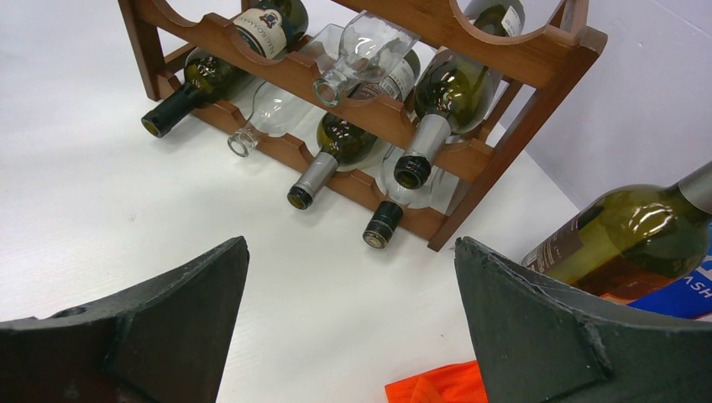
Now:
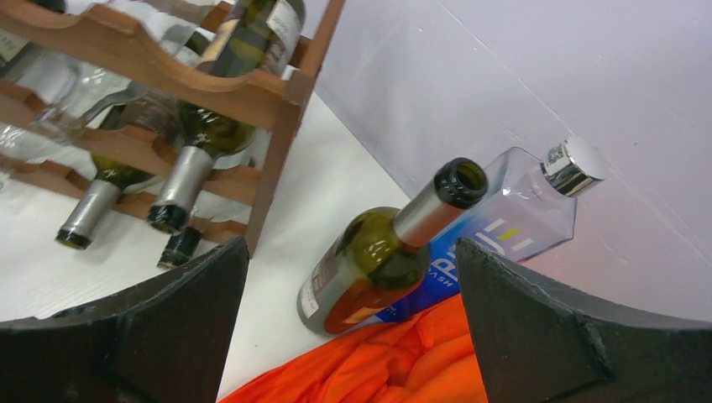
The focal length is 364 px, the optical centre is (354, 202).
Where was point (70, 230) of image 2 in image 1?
[302, 187]
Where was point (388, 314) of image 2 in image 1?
hidden
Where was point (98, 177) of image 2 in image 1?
[323, 150]
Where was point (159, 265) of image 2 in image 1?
[366, 234]
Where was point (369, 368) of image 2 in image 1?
hidden
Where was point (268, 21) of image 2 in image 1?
[501, 23]
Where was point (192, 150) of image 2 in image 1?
[435, 117]
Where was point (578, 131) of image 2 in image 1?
out of view
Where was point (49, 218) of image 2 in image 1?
[278, 183]
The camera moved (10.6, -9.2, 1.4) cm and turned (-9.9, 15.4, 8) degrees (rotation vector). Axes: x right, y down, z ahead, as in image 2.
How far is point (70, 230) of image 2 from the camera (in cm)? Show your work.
Match in image 1: (302, 187)
Lens distortion: small
Without the rotation = (302, 187) rotated by (9.9, -15.4, -8) degrees = (187, 134)
Disparity in x = 187 - 70 = 117 px
Pixels from centre = 187 - 354 = -167 px
Depth = (focal length × move right - pixels from centre × move ahead) / disparity = (364 × 10.6 - (-167) × 1.4) / 117 = (3858.4 - (-233.8)) / 117 = 4092.2 / 117 = 35.0 cm
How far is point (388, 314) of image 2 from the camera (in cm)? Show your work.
Match in image 1: hidden, so can't triangulate
Estimated depth ≈ 43.3 cm
